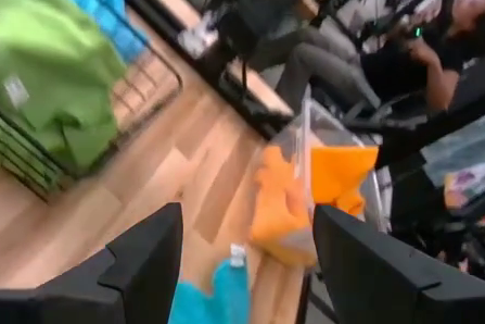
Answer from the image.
The direction the green towel at (12, 34) must move sideways to be horizontally centred in the image is right.
Vertical direction in the photo, the white label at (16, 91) to the green towel at (12, 34): up.
For the green towel at (12, 34) versus the cloth at (209, 319) in the camera frame, the vertical direction is up.
The side of the image the white label must move toward to reach the cloth at (209, 319) is the right.
